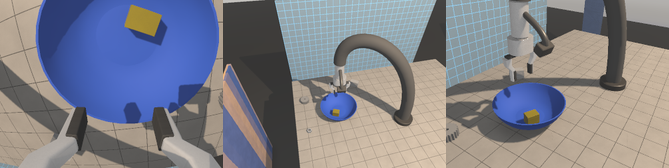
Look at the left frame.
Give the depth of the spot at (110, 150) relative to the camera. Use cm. 28.4 centimetres.
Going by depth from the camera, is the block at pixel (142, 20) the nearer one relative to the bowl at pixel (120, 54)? yes
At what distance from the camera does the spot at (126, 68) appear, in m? The camera is 0.199 metres from the spot at (126, 68).
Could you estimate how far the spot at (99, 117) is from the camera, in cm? That's 17.9 centimetres.
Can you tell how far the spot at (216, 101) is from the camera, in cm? Approximately 21.8 centimetres.
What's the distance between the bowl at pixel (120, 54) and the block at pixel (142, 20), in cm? That's roughly 5.8 centimetres.
